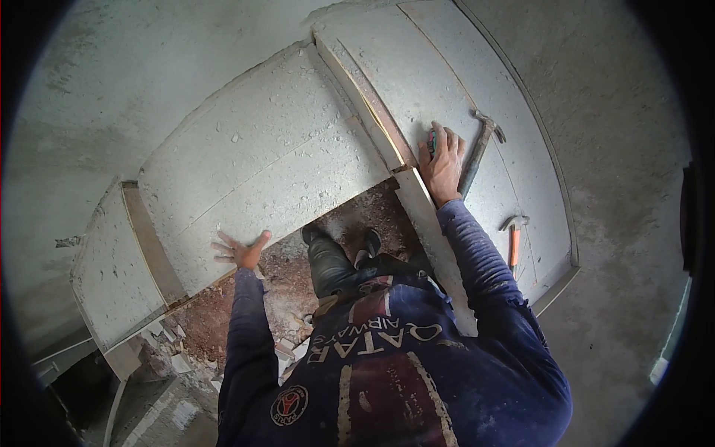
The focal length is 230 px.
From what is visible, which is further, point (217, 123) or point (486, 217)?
point (217, 123)

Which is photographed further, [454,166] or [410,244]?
[410,244]

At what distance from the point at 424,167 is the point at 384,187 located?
0.879 m

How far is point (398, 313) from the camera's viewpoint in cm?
34.4

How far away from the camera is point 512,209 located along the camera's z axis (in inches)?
20.00

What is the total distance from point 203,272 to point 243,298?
0.302 meters

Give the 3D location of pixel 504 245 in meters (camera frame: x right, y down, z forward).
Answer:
(0.421, 0.071, 0.516)

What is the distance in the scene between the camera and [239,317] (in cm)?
40.2

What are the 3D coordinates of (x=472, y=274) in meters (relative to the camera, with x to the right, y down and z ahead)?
(0.226, 0.101, 0.367)

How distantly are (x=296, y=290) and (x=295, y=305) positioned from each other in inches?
4.33

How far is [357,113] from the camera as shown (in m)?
0.580

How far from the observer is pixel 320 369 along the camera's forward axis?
0.224 m

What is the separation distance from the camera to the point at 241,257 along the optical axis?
53.8 cm

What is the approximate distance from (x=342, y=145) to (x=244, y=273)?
414mm

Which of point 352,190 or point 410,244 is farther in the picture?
point 410,244

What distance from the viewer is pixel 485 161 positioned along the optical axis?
493mm

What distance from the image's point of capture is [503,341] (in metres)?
0.214

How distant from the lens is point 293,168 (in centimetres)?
59.5

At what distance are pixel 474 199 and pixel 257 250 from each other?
56.8 cm

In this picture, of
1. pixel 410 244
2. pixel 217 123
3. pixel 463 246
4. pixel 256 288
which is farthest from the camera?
pixel 410 244

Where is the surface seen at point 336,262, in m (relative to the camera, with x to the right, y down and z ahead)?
(-0.041, 0.142, 0.739)

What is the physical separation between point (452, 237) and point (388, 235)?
96.5 cm

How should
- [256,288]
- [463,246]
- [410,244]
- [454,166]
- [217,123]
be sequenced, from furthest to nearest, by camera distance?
1. [410,244]
2. [217,123]
3. [256,288]
4. [454,166]
5. [463,246]
